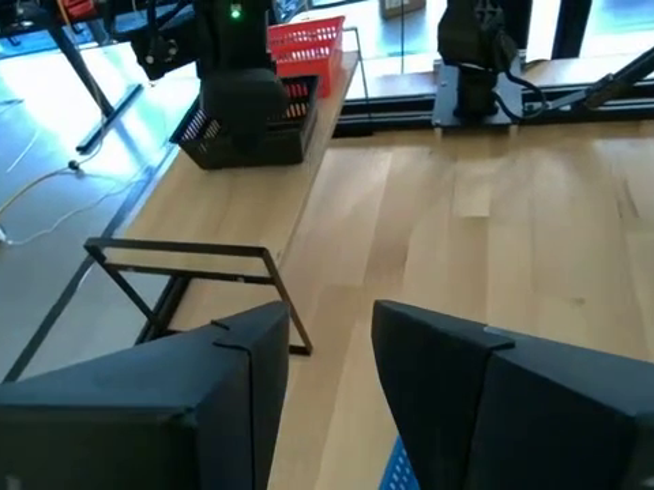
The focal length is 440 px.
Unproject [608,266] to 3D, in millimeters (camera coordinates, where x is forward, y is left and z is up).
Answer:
(513, -311, -24)

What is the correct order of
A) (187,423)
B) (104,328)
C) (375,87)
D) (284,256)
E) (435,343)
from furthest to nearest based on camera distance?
(104,328) → (375,87) → (284,256) → (435,343) → (187,423)

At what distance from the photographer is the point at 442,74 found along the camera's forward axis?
31.98 inches

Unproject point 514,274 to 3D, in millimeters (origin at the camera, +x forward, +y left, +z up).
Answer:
(529, -216, -34)

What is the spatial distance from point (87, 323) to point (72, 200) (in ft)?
3.333

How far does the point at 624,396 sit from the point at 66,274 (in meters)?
2.284

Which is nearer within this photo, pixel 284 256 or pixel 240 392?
pixel 240 392

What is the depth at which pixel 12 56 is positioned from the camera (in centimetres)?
438.5

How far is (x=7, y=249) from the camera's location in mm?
2181

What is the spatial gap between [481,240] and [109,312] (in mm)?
1592

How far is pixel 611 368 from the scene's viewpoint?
59 millimetres

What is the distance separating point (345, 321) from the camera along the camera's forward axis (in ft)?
1.732

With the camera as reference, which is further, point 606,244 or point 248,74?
point 606,244

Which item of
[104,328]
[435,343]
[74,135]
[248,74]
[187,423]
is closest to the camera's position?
[187,423]

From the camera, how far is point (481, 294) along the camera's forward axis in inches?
20.40

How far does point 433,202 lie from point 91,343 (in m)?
1.498

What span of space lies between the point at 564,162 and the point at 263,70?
1.564 feet

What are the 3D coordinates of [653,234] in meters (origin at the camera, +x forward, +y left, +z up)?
(0.530, -0.371, 0.012)

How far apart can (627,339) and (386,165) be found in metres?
0.399

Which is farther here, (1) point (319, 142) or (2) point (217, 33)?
(1) point (319, 142)

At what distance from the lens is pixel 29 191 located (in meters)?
2.586

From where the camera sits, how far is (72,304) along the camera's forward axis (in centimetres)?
179.4

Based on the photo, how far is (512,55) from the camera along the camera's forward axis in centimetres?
63.2
